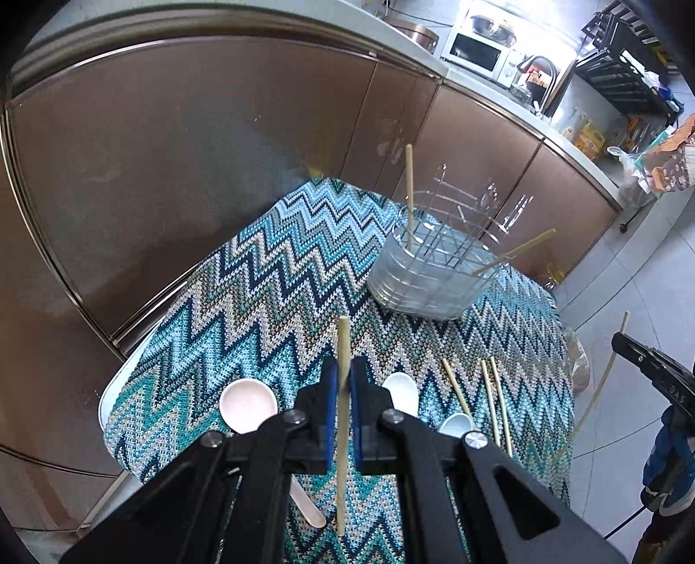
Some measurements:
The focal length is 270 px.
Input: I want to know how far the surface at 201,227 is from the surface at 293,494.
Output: Approximately 12.5 inches.
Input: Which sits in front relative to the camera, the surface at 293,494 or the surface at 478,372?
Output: The surface at 293,494.
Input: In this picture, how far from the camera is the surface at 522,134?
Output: Approximately 29.0 inches.
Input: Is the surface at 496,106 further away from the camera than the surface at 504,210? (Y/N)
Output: N.
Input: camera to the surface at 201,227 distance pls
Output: Approximately 12.1 inches.
